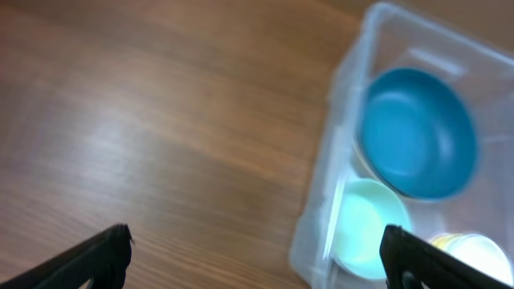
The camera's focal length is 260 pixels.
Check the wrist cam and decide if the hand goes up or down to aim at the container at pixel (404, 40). Up.
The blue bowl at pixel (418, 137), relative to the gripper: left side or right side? Right.
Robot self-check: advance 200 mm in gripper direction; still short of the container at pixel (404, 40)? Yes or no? Yes.
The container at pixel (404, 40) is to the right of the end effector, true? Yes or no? Yes.
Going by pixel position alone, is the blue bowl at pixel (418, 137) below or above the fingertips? Above.
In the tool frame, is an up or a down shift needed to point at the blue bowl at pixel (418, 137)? Down.
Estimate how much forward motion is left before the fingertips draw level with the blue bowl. 321 mm.
